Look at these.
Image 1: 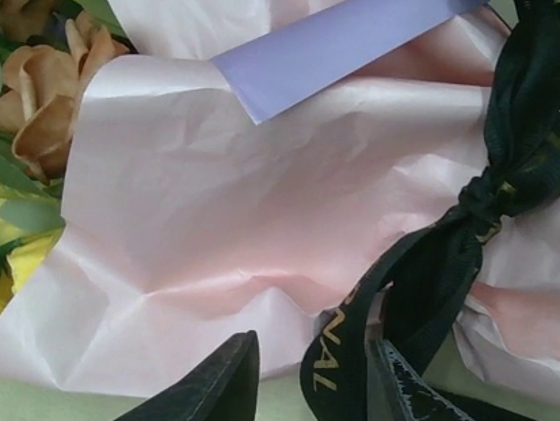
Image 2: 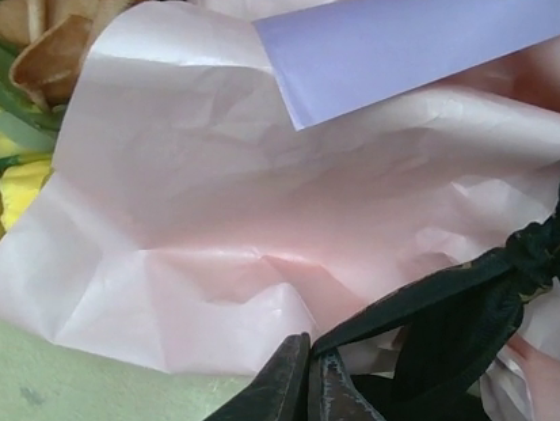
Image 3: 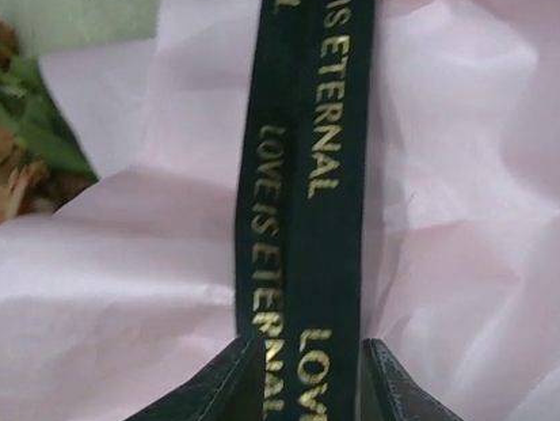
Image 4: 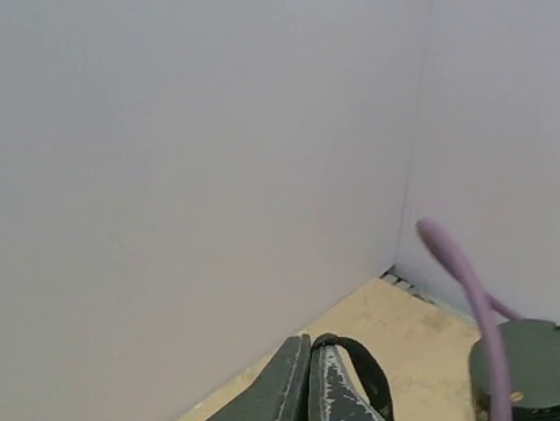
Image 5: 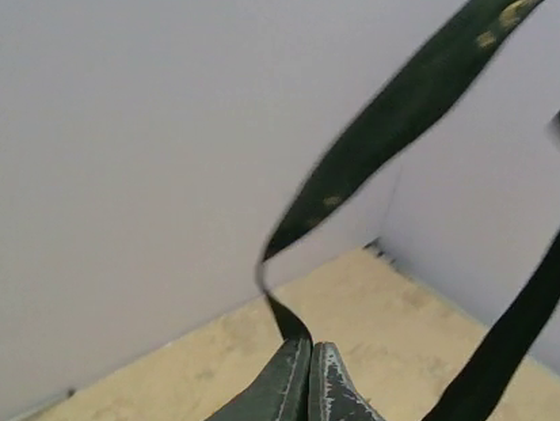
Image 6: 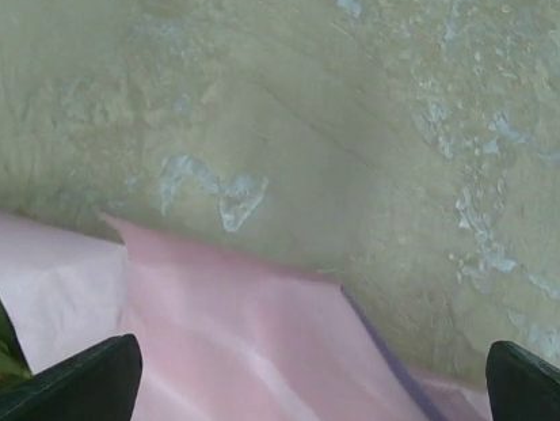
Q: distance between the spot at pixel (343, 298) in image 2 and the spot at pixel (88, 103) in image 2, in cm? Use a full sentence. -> The real-world distance between the spot at pixel (343, 298) in image 2 and the spot at pixel (88, 103) in image 2 is approximately 7.8cm.
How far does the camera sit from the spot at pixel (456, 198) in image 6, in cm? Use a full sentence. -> The distance from the camera to the spot at pixel (456, 198) in image 6 is 27.7cm.
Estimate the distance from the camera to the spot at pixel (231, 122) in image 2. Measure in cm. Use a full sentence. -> The camera sees the spot at pixel (231, 122) in image 2 at a depth of 12.4cm.
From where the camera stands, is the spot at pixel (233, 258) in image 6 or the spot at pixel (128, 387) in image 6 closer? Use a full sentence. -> Depth-wise, of the spot at pixel (233, 258) in image 6 and the spot at pixel (128, 387) in image 6, the nearer is the spot at pixel (128, 387) in image 6.
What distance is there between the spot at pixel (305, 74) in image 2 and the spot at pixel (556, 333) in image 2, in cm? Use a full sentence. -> The distance separating the spot at pixel (305, 74) in image 2 and the spot at pixel (556, 333) in image 2 is roughly 7.7cm.
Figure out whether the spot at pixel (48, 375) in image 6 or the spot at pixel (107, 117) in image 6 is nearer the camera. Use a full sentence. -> Checking the spot at pixel (107, 117) in image 6 against the spot at pixel (48, 375) in image 6, the one with less depth is the spot at pixel (48, 375) in image 6.
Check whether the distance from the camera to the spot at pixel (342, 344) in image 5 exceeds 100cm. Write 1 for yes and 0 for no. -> 0
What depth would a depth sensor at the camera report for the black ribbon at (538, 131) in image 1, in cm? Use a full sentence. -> The distance from the camera to the black ribbon at (538, 131) in image 1 is 13.3cm.
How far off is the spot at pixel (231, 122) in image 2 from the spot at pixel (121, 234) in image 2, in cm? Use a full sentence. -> Going straight from the spot at pixel (121, 234) in image 2 to the spot at pixel (231, 122) in image 2 covers 6.3cm.
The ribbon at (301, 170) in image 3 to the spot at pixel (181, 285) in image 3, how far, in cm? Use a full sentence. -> In the real scene, the ribbon at (301, 170) in image 3 and the spot at pixel (181, 285) in image 3 are separated by 5.8cm, point to point.
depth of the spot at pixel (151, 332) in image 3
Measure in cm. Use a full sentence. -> Relative to the camera, the spot at pixel (151, 332) in image 3 sits at a depth of 21.8cm.
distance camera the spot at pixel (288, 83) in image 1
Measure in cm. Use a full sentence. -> The estimated depth of the spot at pixel (288, 83) in image 1 from the camera is 13.9cm.
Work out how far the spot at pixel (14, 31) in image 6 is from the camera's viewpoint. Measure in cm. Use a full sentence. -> The picture puts the spot at pixel (14, 31) in image 6 at a depth of 34.8cm.
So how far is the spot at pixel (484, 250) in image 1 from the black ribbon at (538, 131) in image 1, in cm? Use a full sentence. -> The 3D distance between the spot at pixel (484, 250) in image 1 and the black ribbon at (538, 131) in image 1 comes to 3.3cm.
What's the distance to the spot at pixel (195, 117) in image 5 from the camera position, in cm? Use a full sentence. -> Relative to the camera, the spot at pixel (195, 117) in image 5 sits at a depth of 62.3cm.
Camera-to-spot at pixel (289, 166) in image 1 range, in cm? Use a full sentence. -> Along the camera's viewing axis, the spot at pixel (289, 166) in image 1 is 15.5cm out.
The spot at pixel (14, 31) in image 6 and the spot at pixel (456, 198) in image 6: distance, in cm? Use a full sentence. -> The 3D distance between the spot at pixel (14, 31) in image 6 and the spot at pixel (456, 198) in image 6 comes to 25.9cm.
